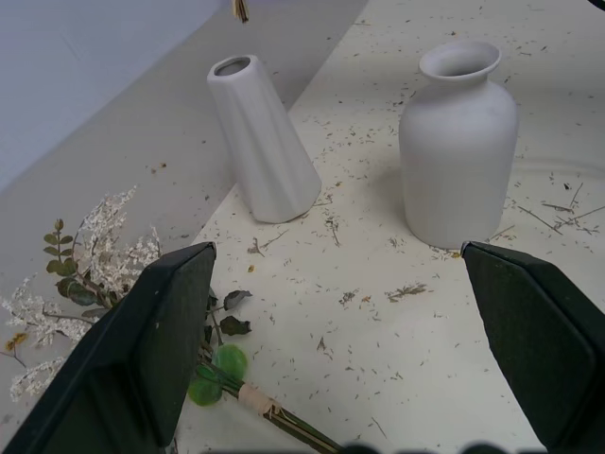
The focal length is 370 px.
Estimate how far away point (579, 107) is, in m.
0.359
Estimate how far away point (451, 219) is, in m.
0.265
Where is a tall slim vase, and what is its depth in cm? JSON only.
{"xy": [278, 179], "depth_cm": 31.7}
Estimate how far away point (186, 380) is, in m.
0.081
